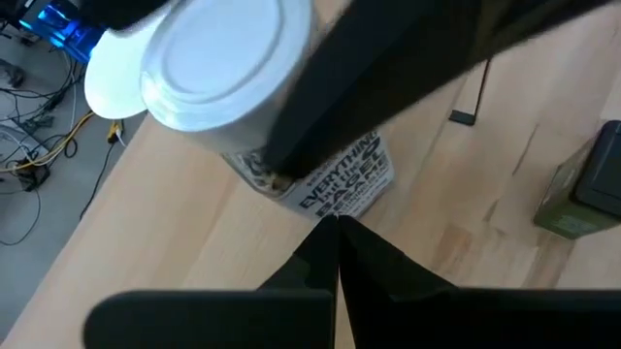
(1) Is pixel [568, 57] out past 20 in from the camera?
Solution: No.
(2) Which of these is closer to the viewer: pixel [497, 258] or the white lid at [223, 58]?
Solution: white lid at [223, 58]
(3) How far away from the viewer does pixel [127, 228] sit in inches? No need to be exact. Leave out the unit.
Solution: 8
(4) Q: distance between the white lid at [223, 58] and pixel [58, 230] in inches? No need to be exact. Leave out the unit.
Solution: 85
